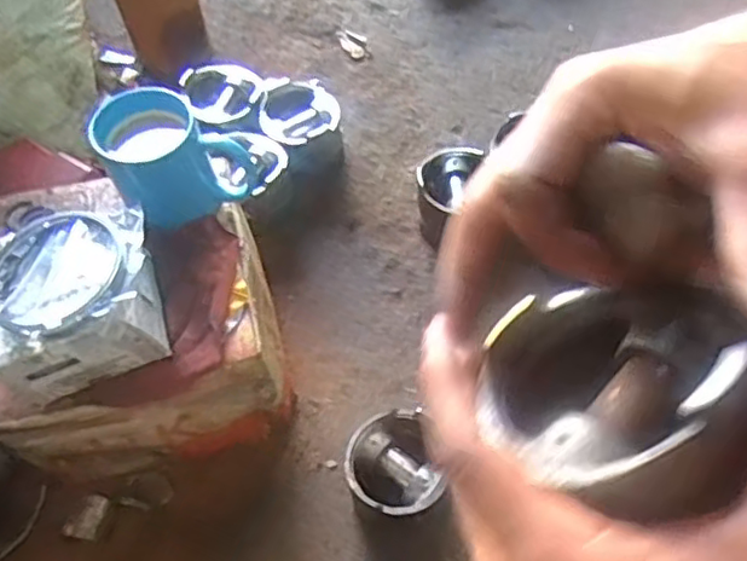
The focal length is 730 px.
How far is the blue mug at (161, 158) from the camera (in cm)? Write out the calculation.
Edges: (106, 97), (219, 210)
Real size ≈ 13.6 cm
Size in the image = √((219 - 106)² + (210 - 97)²) = 160 px
Depth = focal length × real size / size in the image = 730 × 13.6 / 160 = 62.0 cm
